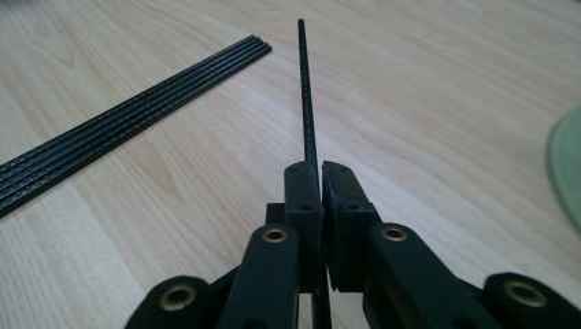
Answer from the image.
The distance from the surface at (x=111, y=140) to the surface at (x=189, y=243) is 8.4 cm.
Out of the surface at (x=189, y=243) and the surface at (x=173, y=126), closest to the camera is the surface at (x=189, y=243).
The surface at (x=381, y=89) and the surface at (x=514, y=192) differ in depth, and the closer of them is the surface at (x=514, y=192).
Out of the surface at (x=111, y=140) and the surface at (x=192, y=74), the one further from the camera is the surface at (x=192, y=74).
